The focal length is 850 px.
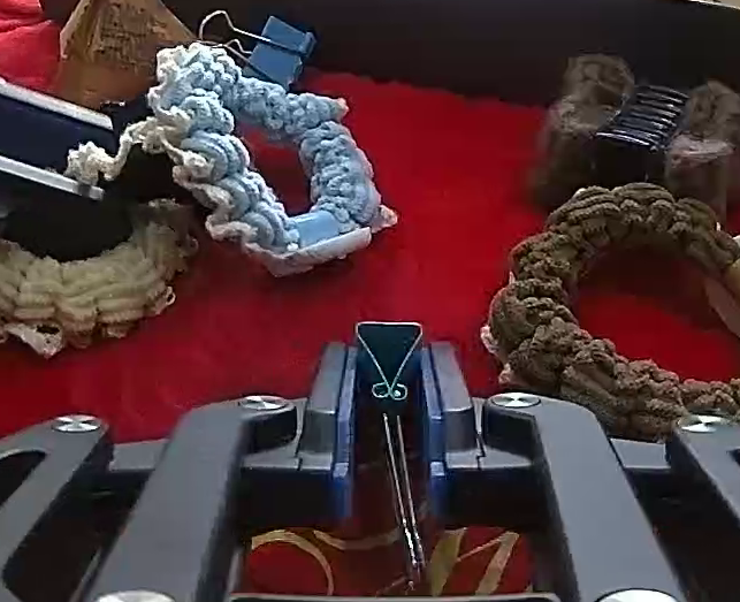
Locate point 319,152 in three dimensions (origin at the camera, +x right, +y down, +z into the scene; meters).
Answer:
(-0.012, -0.035, 0.204)

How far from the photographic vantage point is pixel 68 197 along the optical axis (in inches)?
7.04

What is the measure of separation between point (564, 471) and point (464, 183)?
0.489 feet

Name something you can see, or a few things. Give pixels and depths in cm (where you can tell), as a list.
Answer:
- cream scrunchie (61, 289): 18.0 cm
- brown scrunchie (660, 338)
- teal binder clip (388, 351): 13.8 cm

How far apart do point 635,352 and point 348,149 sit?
8.3cm

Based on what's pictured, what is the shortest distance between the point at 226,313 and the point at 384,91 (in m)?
0.100

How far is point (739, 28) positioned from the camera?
0.204m

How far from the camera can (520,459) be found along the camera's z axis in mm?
102

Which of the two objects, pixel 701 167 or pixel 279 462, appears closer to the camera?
pixel 279 462

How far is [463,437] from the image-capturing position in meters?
0.110

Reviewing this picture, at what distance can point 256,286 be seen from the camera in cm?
20.1

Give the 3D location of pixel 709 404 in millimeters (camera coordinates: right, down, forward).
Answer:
(62, 21, 150)

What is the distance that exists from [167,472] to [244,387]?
3.78 inches

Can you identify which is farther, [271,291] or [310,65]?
[310,65]

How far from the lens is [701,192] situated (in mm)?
186

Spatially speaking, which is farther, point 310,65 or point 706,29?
point 310,65

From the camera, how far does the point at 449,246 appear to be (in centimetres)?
20.8

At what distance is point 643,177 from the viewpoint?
195 mm
